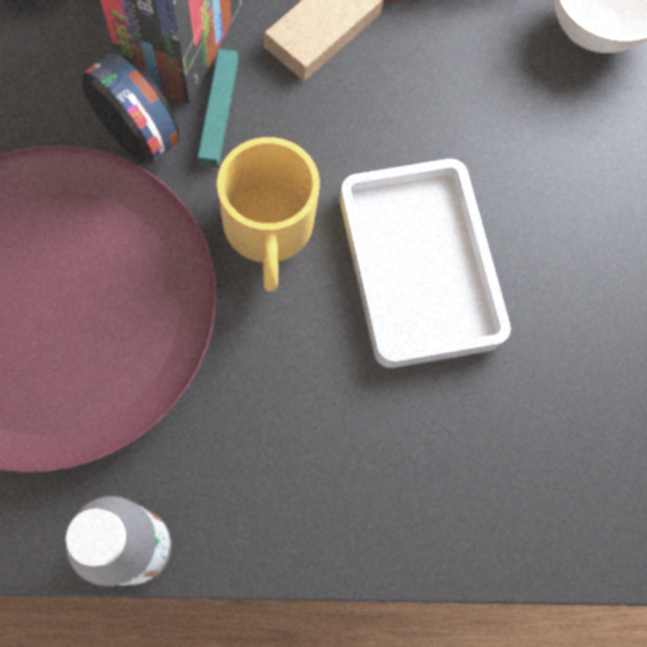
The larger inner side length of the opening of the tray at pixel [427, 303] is 14.2 cm.
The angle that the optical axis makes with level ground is 72°.
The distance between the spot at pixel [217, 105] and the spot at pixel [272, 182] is 8.1 cm.
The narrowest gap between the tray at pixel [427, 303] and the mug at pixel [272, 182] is 2.4 cm.
